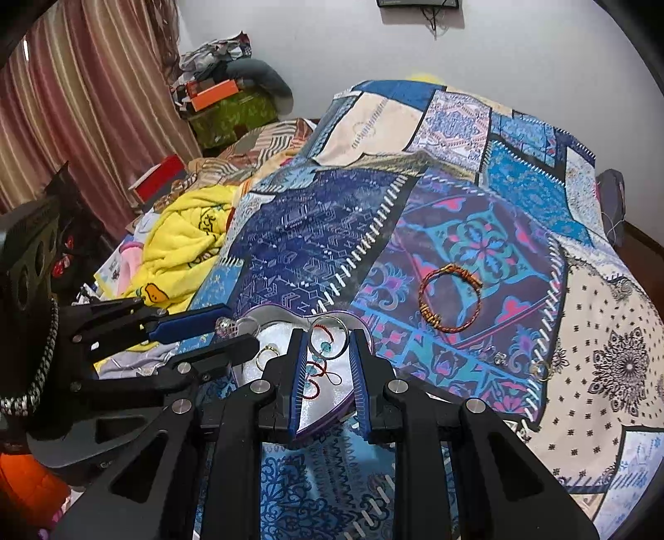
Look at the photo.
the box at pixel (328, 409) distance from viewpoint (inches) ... 5.3
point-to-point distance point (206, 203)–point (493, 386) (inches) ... 21.8
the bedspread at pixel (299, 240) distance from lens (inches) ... 10.7
